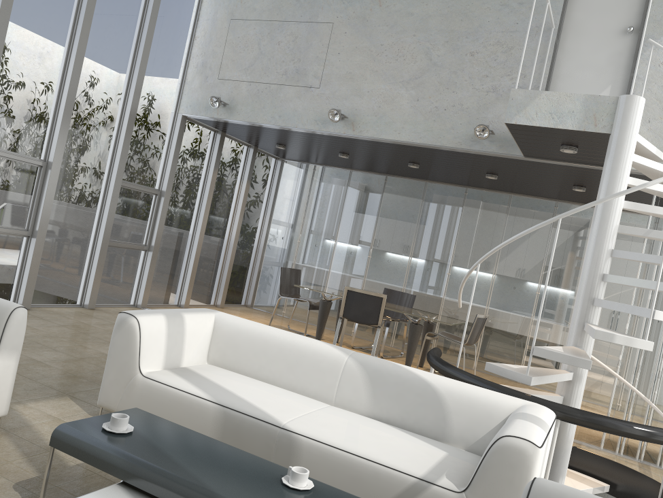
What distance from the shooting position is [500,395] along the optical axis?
357 centimetres

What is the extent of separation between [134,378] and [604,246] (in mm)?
3544

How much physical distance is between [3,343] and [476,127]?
477 cm

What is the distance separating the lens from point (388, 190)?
384 inches

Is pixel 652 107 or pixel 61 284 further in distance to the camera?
pixel 61 284

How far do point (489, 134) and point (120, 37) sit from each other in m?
4.44

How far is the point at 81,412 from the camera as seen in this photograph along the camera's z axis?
3860 millimetres

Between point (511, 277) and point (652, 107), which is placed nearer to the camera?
point (652, 107)

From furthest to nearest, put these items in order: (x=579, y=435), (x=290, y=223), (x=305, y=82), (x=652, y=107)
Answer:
(x=290, y=223) → (x=305, y=82) → (x=579, y=435) → (x=652, y=107)

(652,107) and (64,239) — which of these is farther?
(64,239)

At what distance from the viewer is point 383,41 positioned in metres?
7.02

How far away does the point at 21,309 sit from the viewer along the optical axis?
3.27m

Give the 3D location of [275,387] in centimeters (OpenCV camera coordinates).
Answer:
(-36, 91, 396)

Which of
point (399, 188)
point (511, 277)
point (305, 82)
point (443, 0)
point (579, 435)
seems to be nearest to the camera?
point (579, 435)

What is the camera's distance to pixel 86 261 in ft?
24.1

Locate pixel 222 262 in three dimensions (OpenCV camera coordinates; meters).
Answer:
(-1.78, 0.22, 9.85)

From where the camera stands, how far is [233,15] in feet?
26.1

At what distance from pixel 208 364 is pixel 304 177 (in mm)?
6492

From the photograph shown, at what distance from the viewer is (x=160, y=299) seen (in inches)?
342

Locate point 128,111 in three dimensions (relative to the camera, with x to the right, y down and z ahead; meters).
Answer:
(-2.47, -1.67, 7.36)

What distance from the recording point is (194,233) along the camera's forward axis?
905cm

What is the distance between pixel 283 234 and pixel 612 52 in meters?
6.05

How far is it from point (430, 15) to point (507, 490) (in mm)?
5538
